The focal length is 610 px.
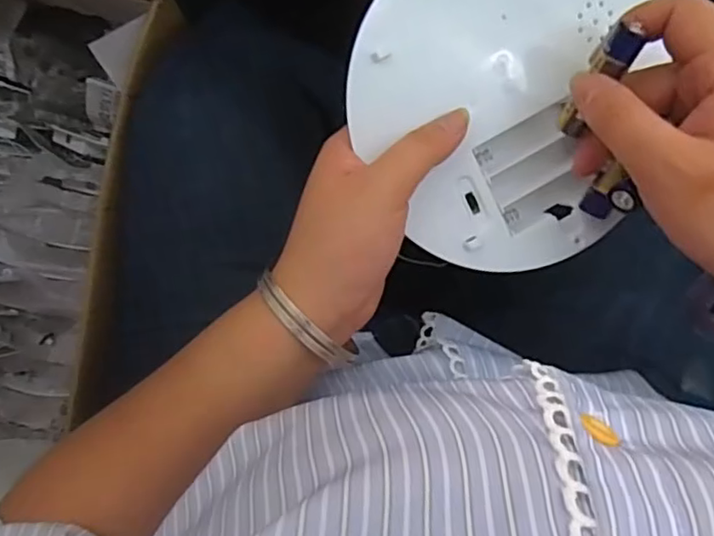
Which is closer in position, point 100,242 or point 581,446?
point 581,446

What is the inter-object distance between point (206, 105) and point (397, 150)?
7.34 inches

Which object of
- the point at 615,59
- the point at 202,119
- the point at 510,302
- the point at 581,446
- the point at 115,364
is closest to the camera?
the point at 581,446

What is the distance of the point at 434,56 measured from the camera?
26.6 cm

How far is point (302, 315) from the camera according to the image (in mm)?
253

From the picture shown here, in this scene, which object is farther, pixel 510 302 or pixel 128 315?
pixel 510 302

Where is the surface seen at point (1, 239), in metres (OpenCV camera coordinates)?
(-0.352, -0.029, 0.577)

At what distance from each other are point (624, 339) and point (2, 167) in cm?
58.4

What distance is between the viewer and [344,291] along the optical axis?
0.255 metres

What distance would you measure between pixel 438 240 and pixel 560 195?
7.1 centimetres

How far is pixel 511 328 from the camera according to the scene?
0.474m

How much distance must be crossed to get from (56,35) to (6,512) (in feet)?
1.438

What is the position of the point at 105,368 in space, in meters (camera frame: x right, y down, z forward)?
(-0.183, 0.072, 0.431)

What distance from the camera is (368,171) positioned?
25.2cm

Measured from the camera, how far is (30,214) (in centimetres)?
57.1

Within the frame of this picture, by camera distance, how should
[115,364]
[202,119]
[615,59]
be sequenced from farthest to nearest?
[115,364] > [202,119] > [615,59]

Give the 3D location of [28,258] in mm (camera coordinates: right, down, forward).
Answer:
(-323, -10, 577)

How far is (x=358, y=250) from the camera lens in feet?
0.828

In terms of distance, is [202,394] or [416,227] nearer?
[202,394]

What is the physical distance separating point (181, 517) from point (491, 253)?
173mm

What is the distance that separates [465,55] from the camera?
0.879ft

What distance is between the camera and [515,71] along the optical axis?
27.4 centimetres

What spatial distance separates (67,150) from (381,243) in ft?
1.555
